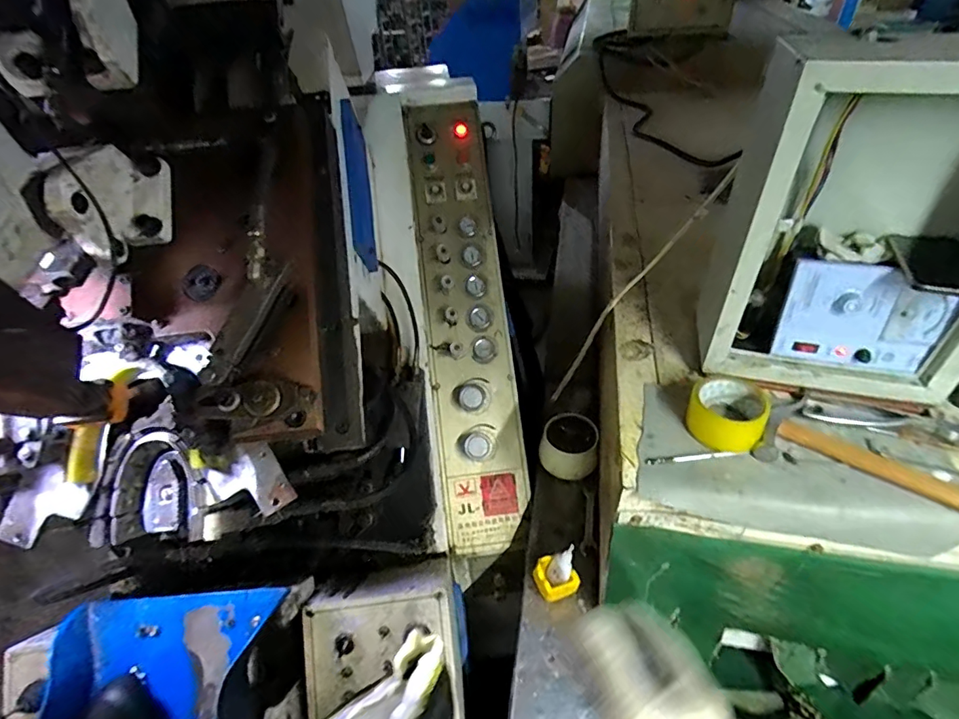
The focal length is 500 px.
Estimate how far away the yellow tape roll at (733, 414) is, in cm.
64.9
